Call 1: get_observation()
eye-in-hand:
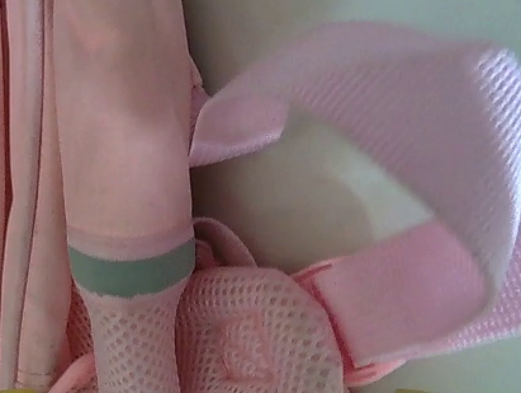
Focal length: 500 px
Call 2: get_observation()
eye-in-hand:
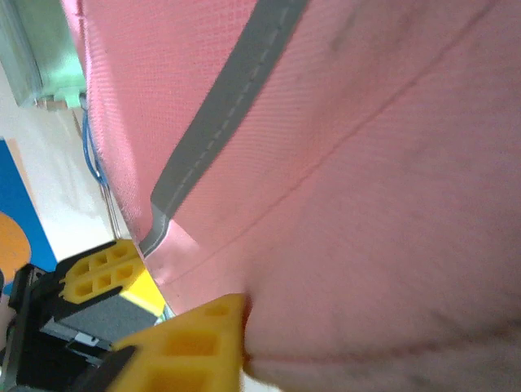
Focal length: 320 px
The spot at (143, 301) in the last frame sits 19.3 centimetres from the camera.
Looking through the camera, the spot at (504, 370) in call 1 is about 11.7 centimetres away.
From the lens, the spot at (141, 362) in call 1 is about 10.1 centimetres away.
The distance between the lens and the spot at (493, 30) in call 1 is 10.8 centimetres.
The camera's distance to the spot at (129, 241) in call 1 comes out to 9.6 centimetres.
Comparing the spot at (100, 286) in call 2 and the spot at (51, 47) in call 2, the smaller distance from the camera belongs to the spot at (100, 286) in call 2.
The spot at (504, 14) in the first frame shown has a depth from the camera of 10.6 centimetres.
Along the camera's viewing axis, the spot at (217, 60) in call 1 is 14.9 centimetres out.
